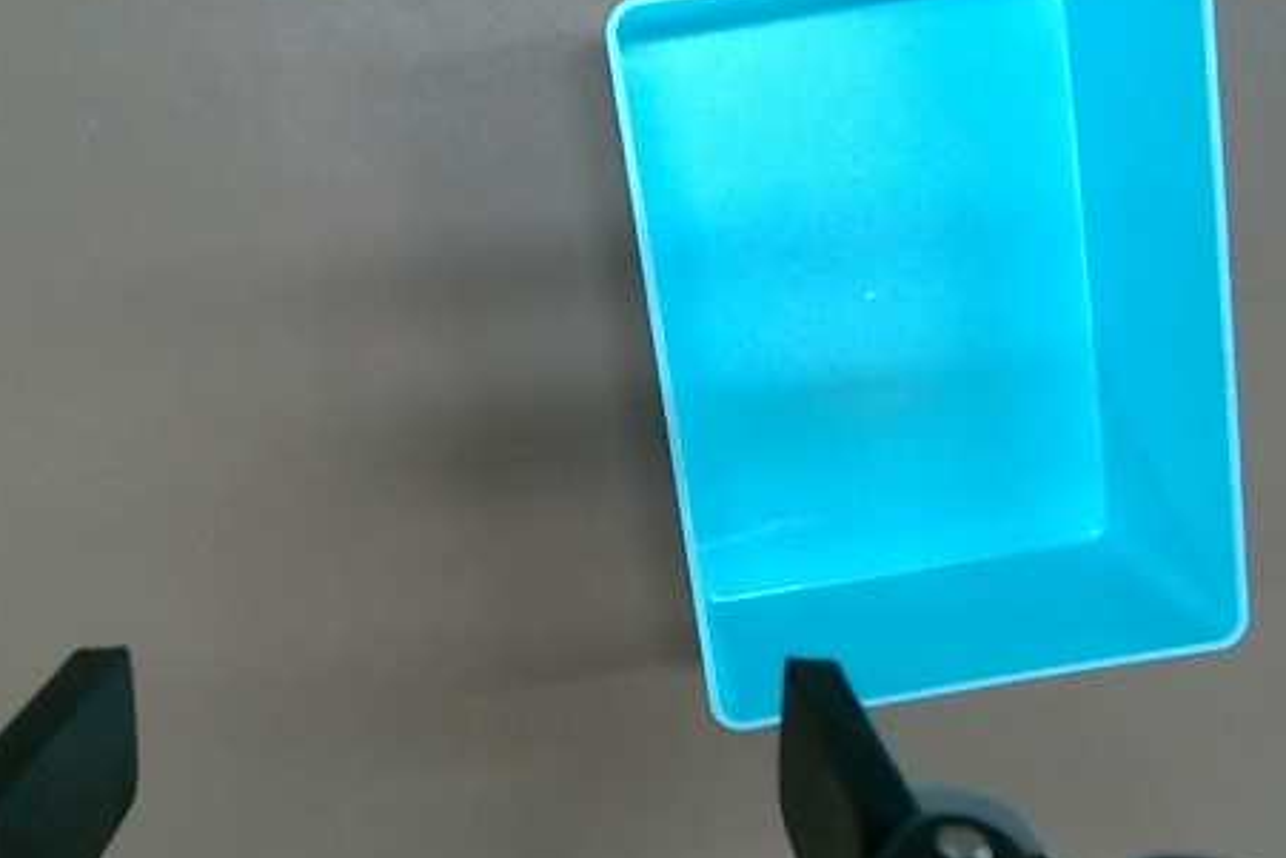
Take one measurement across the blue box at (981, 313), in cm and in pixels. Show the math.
Physical span ≈ 25.2 cm
Opposite edges: (660, 363), (1226, 275)
Span in pixels = √((1226 - 660)² + (363 - 275)²) = 573 px
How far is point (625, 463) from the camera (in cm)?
57.0
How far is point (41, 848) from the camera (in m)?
0.122
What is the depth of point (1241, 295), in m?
0.560
